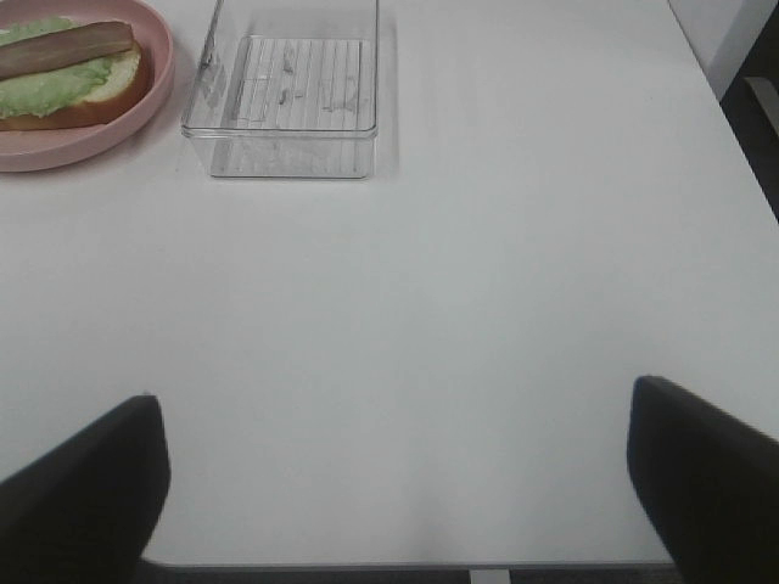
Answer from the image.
end effector tip to the plate @ column 41, row 149 distance ... 40.3 centimetres.
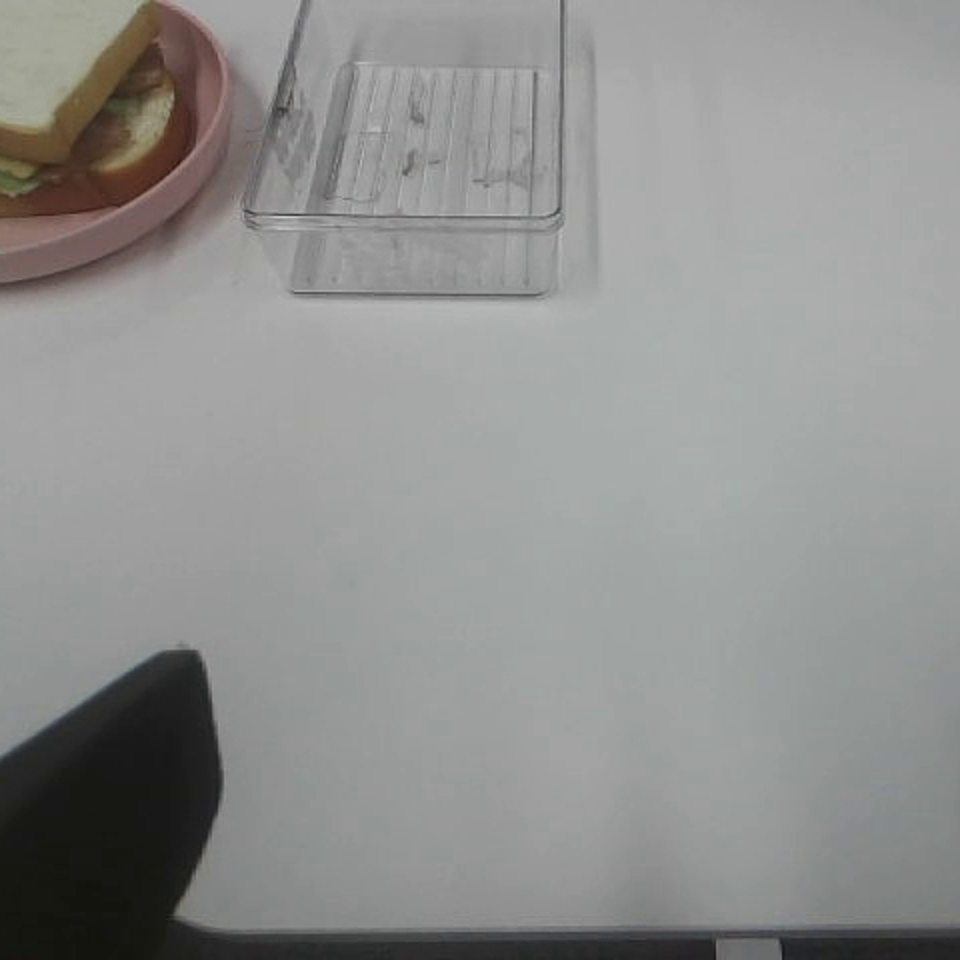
end effector tip to the plate @ column 19, row 249 distance ... 40.1 centimetres.
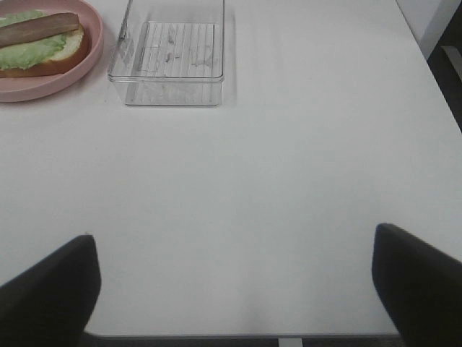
end effector tip to the plate @ column 23, row 88 distance ... 40.5 centimetres.
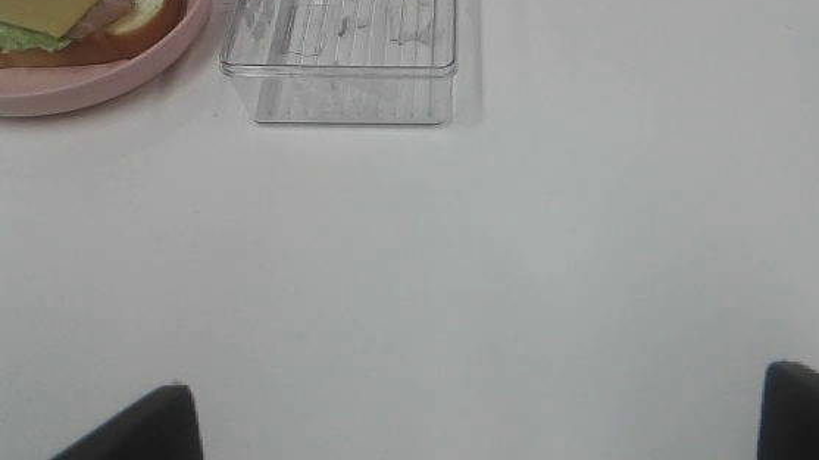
end effector tip to the plate @ column 31, row 91 distance ... 40.8 centimetres.
